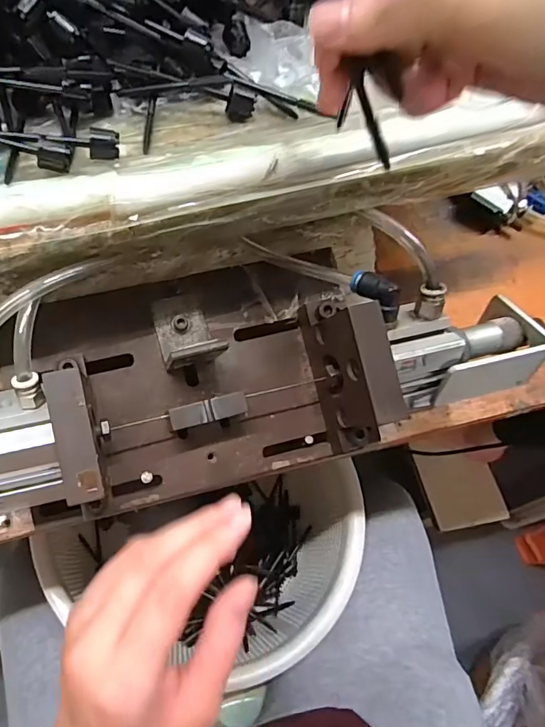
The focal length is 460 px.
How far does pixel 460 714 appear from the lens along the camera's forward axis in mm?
414

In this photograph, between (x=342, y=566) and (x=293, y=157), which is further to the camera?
(x=342, y=566)

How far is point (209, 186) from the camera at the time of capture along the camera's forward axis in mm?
250

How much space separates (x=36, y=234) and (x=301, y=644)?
1.437 ft

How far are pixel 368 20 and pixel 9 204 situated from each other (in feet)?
0.559

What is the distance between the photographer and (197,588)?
17.2cm

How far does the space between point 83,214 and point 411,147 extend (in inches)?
7.40

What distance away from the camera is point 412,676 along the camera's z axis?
421mm

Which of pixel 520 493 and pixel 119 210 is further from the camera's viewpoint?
pixel 520 493

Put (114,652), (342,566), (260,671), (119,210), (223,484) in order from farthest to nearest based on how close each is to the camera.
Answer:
(342,566), (260,671), (223,484), (119,210), (114,652)

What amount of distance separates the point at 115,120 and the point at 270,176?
102 mm

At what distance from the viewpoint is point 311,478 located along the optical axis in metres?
0.596

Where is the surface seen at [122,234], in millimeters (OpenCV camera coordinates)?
(-83, -69, 241)

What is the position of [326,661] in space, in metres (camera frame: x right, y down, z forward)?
(0.045, 0.286, 0.436)

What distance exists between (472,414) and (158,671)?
0.320 metres

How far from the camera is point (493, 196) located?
47.8cm

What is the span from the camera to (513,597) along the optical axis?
43.51 inches

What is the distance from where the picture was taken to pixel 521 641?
2.581 feet

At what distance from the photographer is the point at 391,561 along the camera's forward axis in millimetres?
512

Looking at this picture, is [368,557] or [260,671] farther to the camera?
[368,557]

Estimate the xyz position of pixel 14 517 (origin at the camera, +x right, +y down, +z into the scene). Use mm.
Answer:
(-180, 106, 282)

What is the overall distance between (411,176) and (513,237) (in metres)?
0.238

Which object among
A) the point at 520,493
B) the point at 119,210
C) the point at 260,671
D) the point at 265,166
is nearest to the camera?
the point at 119,210
